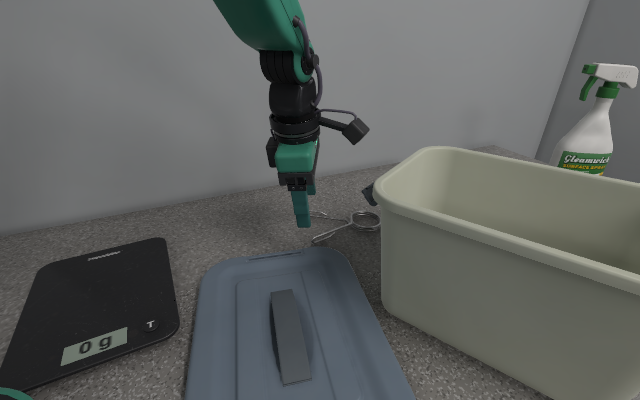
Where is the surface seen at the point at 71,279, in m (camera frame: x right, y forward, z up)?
(-0.343, 0.435, -0.110)

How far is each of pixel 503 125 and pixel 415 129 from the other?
0.358 meters

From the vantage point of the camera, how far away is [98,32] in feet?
1.624

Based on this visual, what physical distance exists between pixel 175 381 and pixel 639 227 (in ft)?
1.741

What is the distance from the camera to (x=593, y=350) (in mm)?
262

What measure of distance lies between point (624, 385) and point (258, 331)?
0.341 meters

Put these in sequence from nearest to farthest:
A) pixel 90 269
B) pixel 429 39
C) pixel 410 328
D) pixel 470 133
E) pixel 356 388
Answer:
pixel 356 388 < pixel 410 328 < pixel 90 269 < pixel 429 39 < pixel 470 133

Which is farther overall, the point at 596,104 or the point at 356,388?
the point at 596,104

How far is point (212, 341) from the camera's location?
0.352 m

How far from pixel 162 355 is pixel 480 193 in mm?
450

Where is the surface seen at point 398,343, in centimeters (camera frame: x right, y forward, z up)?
(9.2, 37.0, -16.9)

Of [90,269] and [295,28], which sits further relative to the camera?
[90,269]

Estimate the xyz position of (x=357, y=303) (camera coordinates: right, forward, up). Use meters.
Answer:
(0.048, 0.402, -0.132)

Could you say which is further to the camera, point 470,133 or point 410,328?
point 470,133

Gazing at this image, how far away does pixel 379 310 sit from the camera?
41.4 cm

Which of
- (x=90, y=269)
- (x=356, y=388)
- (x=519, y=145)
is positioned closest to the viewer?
(x=356, y=388)

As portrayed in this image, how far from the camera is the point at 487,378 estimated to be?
334mm

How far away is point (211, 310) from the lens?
1.280 ft

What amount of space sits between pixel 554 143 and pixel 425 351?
1.059 metres

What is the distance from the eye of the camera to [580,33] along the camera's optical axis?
3.134 feet

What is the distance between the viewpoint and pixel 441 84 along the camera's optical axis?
2.707 ft

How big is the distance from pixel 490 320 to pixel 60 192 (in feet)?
2.290

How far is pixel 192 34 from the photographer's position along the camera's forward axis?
548 mm
